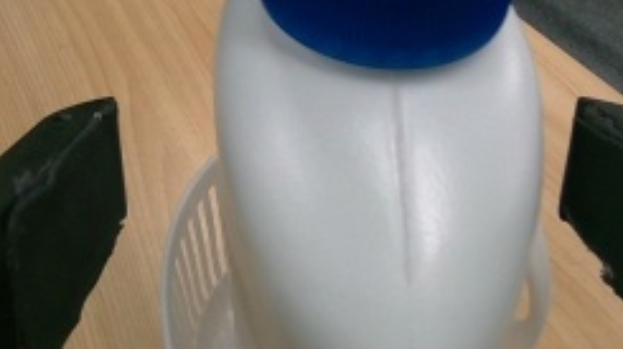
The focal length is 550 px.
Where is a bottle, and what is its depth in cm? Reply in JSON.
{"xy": [380, 110], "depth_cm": 6.8}
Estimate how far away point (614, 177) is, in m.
0.08
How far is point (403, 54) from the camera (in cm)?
6.8
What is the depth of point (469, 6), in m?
0.07
